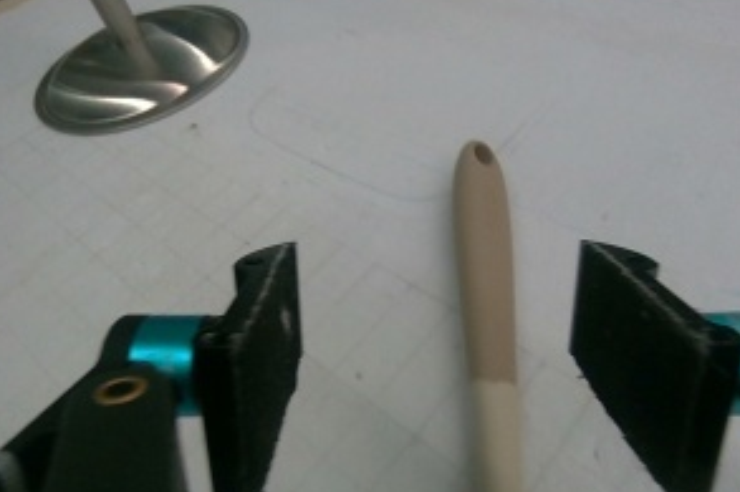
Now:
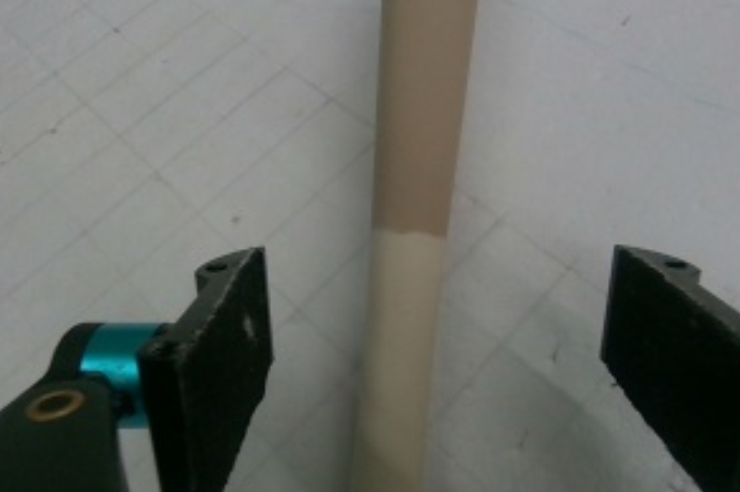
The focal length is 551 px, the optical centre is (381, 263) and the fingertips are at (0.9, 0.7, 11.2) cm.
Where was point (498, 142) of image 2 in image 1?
[532, 309]
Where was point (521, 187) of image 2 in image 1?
[553, 340]
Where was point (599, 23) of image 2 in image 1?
[587, 220]
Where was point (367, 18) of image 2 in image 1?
[427, 225]
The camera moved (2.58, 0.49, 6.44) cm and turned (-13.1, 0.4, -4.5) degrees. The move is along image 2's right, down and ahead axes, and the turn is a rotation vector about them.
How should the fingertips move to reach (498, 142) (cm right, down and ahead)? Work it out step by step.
In image 1: (532, 309)
Lens distortion: small
Without the rotation = (532, 309) rotated by (13.1, -0.4, 4.5) degrees = (529, 194)
Shift in y = 194 - 142 = 52 px
Pixels from centre = 194 - 263 = -69 px
Depth = (focal length * move down - pixels from centre * move ahead) / shift = (551 * 0.49 - (-69) * 6.44) / 52 = (269.99 - (-444.36)) / 52 = 714.35 / 52 = 13.7 cm
Right of the camera = (x - centre x) * depth / focal length = (498 - 381) * 13.7 / 551 = 2.9 cm
Down from the camera = (y - centre y) * depth / focal length = (142 - 263) * 13.7 / 551 = -3.0 cm
Offset = (right, down, depth) - fingertips = (2.9, -3.0, 13.7) - (0.9, 0.7, 11.2) = (2.0, -3.7, 2.5) cm
Would closing now pinch that exact spot? no
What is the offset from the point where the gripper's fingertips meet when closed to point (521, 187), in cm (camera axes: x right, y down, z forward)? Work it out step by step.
In image 1: (553, 340)
Lens distortion: small
Without the rotation = (553, 340) rotated by (13.1, -0.4, 4.5) degrees = (546, 226)
Shift in y = 226 - 187 = 39 px
Pixels from centre = 226 - 263 = -37 px
Depth = (focal length * move down - pixels from centre * move ahead) / shift = (551 * 0.49 - (-37) * 6.44) / 39 = (269.99 - (-238.28)) / 39 = 508.27 / 39 = 13.0 cm
Right of the camera = (x - centre x) * depth / focal length = (521 - 381) * 13.0 / 551 = 3.3 cm
Down from the camera = (y - centre y) * depth / focal length = (187 - 263) * 13.0 / 551 = -1.8 cm
Offset = (right, down, depth) - fingertips = (3.3, -1.8, 13.0) - (0.9, 0.7, 11.2) = (2.4, -2.5, 1.8) cm
Would closing now pinch that exact spot? no
